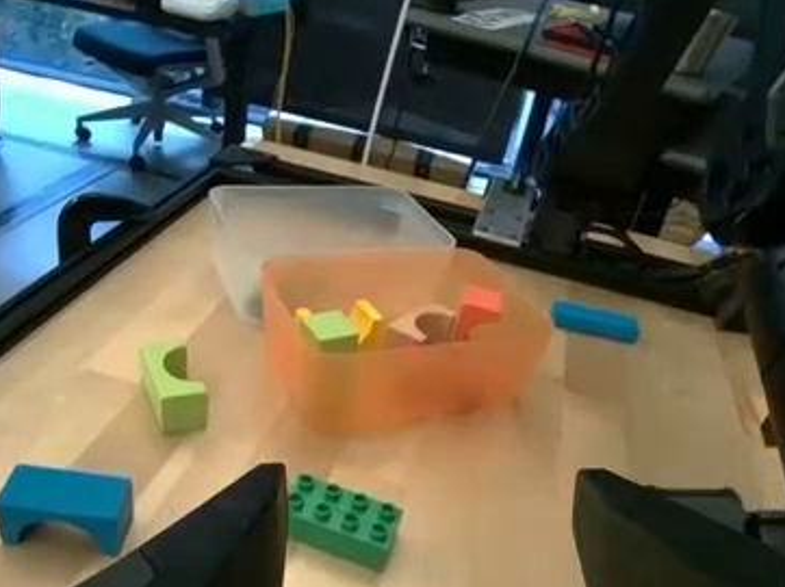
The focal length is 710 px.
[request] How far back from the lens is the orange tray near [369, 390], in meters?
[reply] 0.452 m
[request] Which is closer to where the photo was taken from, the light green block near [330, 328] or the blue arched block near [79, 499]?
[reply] the blue arched block
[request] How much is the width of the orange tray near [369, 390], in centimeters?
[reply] 19.5 cm
